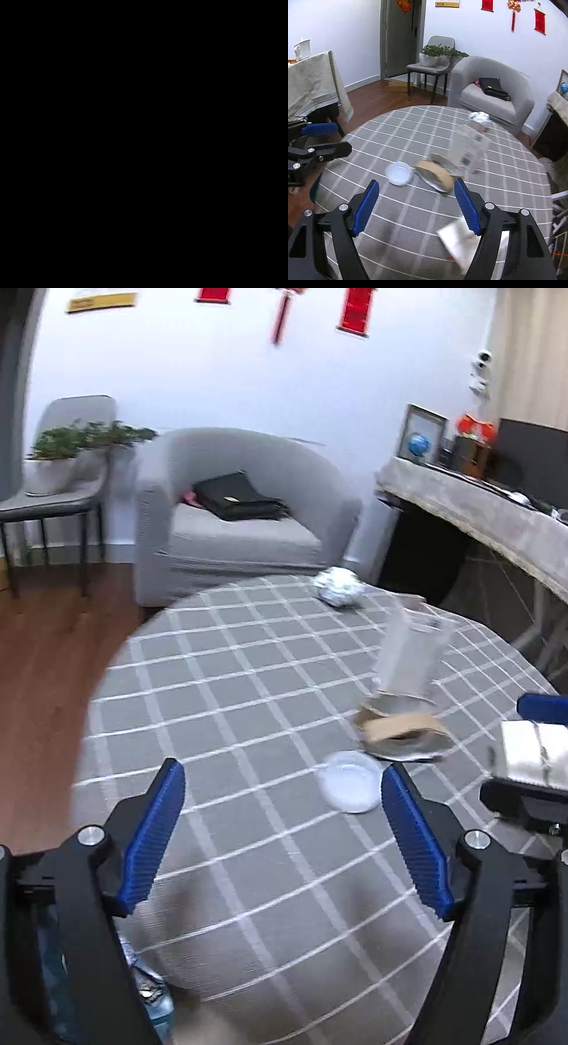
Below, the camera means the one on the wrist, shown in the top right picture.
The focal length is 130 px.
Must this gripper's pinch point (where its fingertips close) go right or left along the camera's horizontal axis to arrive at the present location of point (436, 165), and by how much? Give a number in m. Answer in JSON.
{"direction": "right", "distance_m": 0.024}

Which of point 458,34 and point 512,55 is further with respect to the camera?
point 458,34

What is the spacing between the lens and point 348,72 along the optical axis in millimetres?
1588

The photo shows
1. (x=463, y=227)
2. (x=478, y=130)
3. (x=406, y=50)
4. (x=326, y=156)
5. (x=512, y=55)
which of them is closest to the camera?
(x=326, y=156)

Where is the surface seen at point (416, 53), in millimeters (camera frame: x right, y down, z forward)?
(-215, -1963, 2516)

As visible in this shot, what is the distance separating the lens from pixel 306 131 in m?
0.126

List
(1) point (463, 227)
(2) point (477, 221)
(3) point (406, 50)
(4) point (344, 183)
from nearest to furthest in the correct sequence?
(2) point (477, 221)
(1) point (463, 227)
(4) point (344, 183)
(3) point (406, 50)

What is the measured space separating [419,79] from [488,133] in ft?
5.861

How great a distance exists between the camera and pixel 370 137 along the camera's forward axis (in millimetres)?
262

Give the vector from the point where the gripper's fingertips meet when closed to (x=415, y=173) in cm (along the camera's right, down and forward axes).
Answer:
(-1.0, 1.4, 8.5)

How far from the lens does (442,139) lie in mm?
283

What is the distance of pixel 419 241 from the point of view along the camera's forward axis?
0.434 ft

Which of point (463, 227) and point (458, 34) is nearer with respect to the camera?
point (463, 227)

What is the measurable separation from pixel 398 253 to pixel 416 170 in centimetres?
13.2

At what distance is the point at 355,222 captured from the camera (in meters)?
0.059

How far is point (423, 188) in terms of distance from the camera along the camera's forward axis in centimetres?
19.4

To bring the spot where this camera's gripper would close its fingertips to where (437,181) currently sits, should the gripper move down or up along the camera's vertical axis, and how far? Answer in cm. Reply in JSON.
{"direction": "down", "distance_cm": 2.1}

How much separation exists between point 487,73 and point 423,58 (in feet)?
2.305

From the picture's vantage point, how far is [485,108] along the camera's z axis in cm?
95.9

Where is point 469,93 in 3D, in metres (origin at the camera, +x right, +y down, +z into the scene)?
(0.340, -0.375, 0.990)

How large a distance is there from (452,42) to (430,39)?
1.004ft

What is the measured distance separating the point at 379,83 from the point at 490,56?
1784mm

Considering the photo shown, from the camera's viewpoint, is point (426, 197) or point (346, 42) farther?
point (346, 42)

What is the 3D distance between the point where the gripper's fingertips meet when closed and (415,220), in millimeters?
72

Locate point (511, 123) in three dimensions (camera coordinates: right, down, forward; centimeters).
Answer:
(67.4, -13.9, 90.4)

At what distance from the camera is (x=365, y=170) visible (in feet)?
0.661

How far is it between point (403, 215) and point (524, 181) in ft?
0.819
